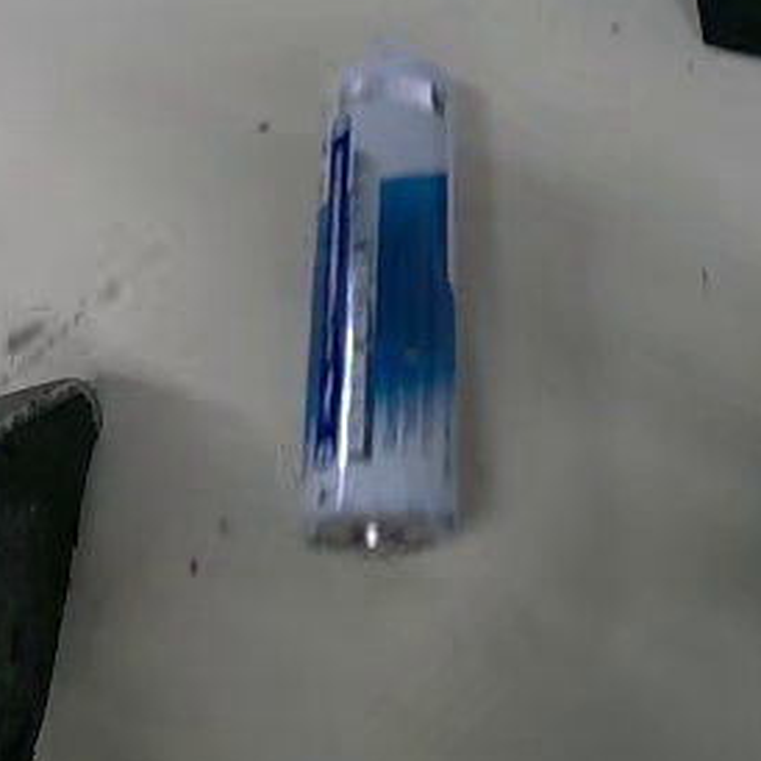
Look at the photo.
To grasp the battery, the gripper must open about 0.5 in.
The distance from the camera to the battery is 3.8 in.
